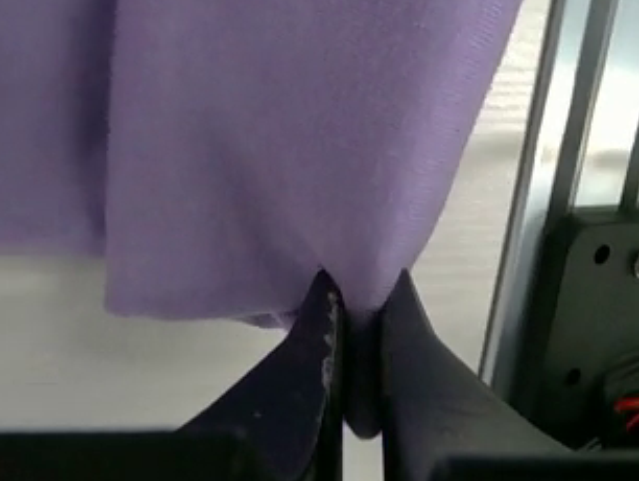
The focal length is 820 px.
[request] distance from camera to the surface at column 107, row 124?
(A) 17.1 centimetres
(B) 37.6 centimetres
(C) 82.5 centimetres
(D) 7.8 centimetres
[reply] A
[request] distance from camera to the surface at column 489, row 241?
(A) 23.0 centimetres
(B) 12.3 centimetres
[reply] A
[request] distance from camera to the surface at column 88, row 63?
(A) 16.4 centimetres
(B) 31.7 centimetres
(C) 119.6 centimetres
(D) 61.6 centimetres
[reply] A
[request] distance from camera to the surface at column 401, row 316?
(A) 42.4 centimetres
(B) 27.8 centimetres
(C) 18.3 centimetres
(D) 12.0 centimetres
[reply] D
